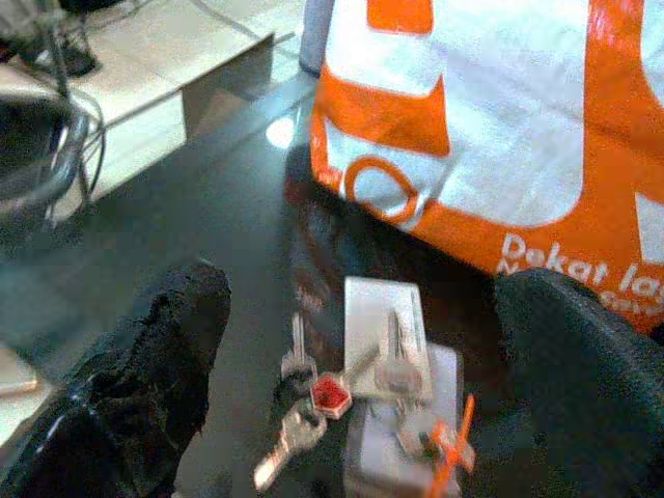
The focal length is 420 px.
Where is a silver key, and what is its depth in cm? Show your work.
Position in the image: (301, 435)
Endpoints: (254, 475), (317, 412)
Apparent size = sqrt((317 - 254)^2 + (475 - 412)^2) = 89 px
Actual size ≈ 4.4 cm
Distance = focal length * actual size / apparent size = 420 * 4.4 / 89 = 20.8 cm
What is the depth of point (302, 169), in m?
0.358
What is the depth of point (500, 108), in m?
0.215
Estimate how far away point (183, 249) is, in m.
0.287
